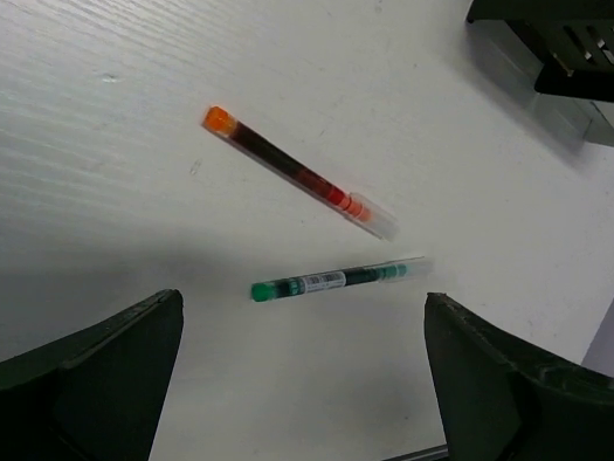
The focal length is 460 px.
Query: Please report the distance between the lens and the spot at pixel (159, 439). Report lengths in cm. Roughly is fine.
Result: Depth: 24 centimeters.
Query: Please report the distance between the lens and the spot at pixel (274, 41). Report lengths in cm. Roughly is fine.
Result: Depth: 21 centimeters.
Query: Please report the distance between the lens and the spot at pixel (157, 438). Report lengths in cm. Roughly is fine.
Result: Depth: 24 centimeters.
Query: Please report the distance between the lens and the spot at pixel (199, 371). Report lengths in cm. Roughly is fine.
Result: Depth: 24 centimeters.
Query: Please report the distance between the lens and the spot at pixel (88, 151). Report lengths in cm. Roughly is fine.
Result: Depth: 18 centimeters.
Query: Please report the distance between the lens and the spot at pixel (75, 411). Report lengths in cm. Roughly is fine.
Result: Depth: 9 centimeters.
